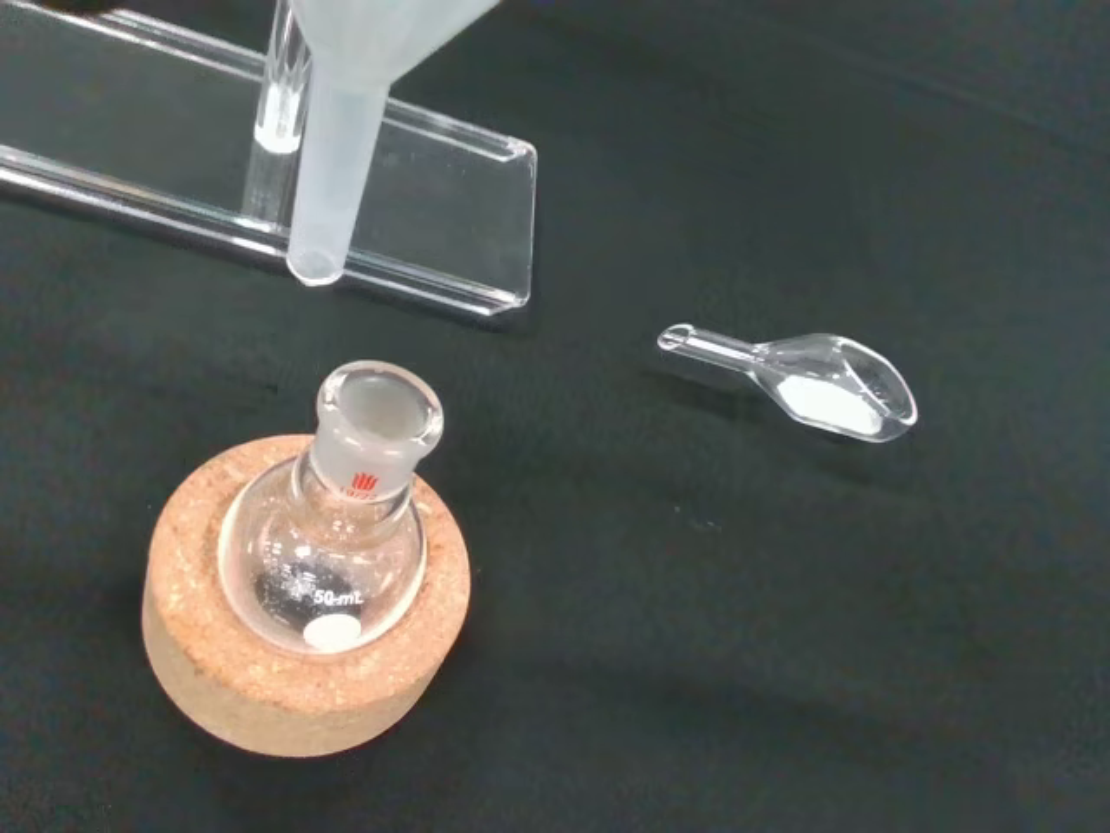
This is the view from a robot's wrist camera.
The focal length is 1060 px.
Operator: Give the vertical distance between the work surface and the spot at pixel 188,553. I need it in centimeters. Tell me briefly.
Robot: Measured up from the work surface, the spot at pixel 188,553 is at 3.1 cm.
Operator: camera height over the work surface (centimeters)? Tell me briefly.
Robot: The lens's height over the work surface is 26.2 cm.
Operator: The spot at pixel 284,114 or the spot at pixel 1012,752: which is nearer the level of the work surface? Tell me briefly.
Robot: The one that's lower is the spot at pixel 1012,752.
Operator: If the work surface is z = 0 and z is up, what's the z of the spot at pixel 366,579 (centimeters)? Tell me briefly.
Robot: Measured up from the work surface, the spot at pixel 366,579 is at 4.6 cm.
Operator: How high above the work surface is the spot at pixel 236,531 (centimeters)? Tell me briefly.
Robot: Relative to the work surface, the height of the spot at pixel 236,531 is 4.1 cm.
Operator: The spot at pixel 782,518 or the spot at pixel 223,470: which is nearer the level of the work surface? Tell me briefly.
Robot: The one that's lower is the spot at pixel 782,518.
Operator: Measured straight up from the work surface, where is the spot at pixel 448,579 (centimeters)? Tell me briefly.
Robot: Measured up from the work surface, the spot at pixel 448,579 is at 3.1 cm.
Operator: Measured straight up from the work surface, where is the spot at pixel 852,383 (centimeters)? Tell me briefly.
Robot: The spot at pixel 852,383 is 1.9 cm above the work surface.
